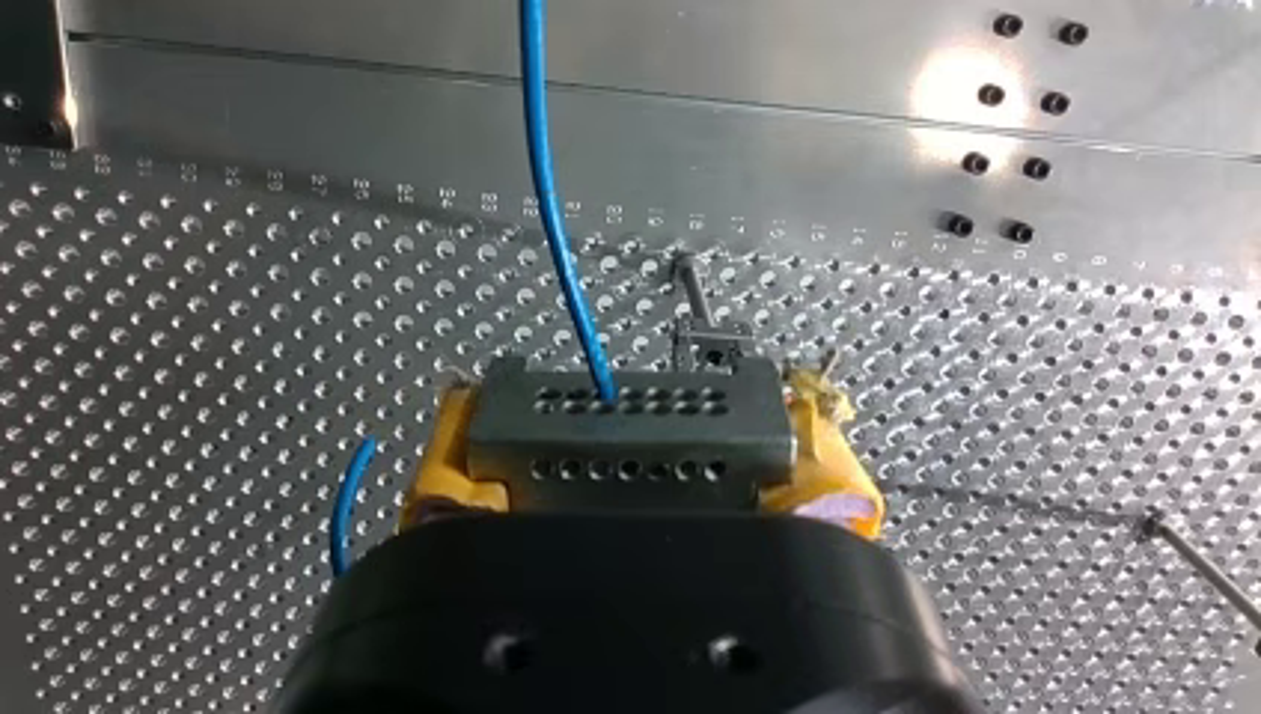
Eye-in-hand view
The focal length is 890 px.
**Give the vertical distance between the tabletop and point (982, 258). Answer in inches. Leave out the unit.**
0.0

